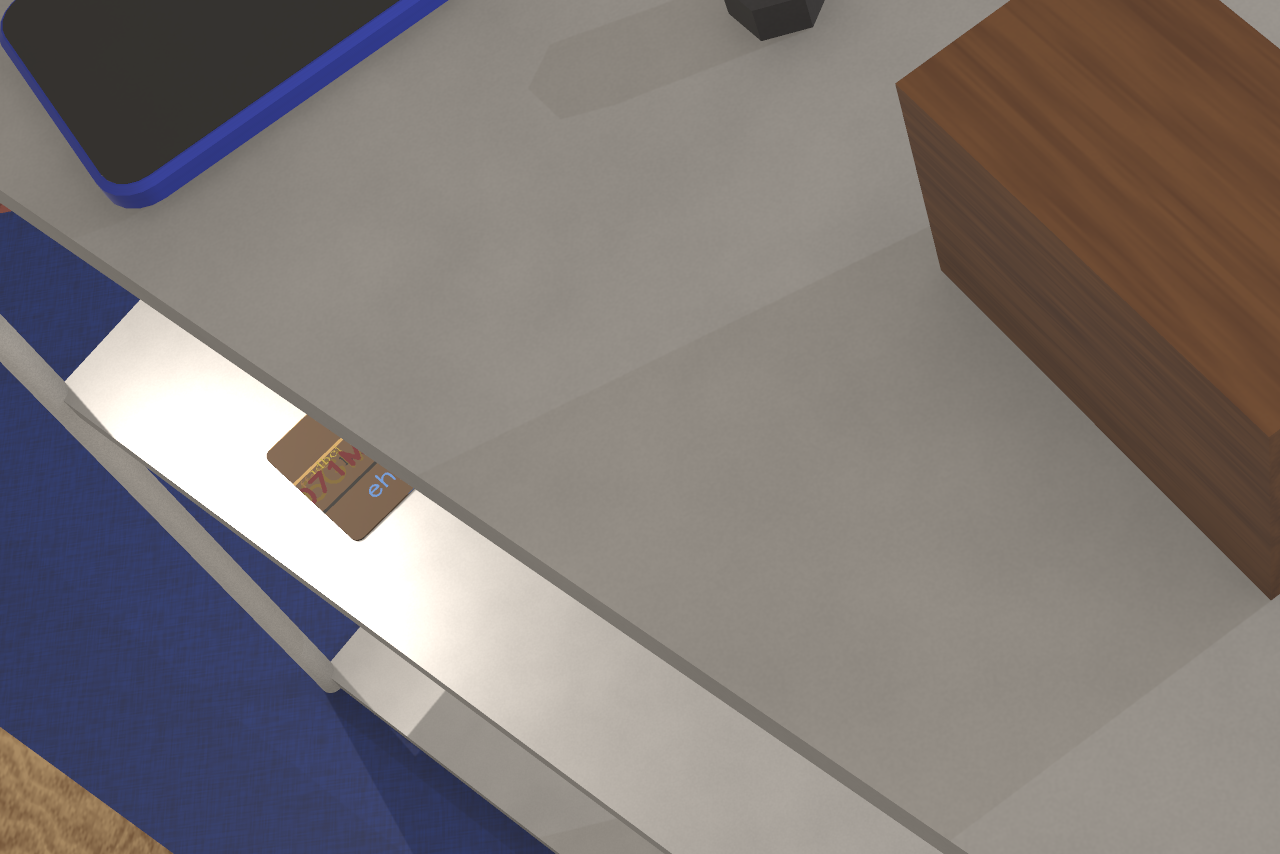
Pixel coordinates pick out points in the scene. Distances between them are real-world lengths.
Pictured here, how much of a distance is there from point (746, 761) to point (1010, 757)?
0.304m

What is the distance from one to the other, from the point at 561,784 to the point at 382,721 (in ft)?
0.336

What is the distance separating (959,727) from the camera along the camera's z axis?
375 mm

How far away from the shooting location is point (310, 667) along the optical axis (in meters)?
1.014

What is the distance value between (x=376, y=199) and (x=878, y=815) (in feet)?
0.915

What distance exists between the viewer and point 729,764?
67.0 centimetres

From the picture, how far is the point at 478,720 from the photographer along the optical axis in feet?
3.278

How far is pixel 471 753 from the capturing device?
992 millimetres

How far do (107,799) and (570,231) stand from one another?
26.69 inches

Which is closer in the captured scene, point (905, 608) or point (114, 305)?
point (905, 608)

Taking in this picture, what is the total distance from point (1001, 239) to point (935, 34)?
0.287 feet

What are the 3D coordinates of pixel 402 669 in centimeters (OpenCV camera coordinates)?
(-11.1, 11.3, 102.2)

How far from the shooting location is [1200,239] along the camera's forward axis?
341mm

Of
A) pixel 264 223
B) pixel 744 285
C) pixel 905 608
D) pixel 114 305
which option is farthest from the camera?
pixel 114 305

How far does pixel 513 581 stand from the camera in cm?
72.0

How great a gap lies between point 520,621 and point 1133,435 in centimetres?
36.0

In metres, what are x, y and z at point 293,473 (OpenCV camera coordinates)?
(-0.120, 0.016, 0.762)

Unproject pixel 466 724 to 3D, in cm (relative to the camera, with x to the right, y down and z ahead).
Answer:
(-7.9, 13.5, 100.0)

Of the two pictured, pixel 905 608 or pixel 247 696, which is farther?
pixel 247 696

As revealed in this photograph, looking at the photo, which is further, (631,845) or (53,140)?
(631,845)

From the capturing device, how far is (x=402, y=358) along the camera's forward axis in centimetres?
44.2

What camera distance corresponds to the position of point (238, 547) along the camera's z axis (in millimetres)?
1093

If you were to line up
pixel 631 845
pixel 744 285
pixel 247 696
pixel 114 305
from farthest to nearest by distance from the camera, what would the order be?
pixel 114 305, pixel 247 696, pixel 631 845, pixel 744 285
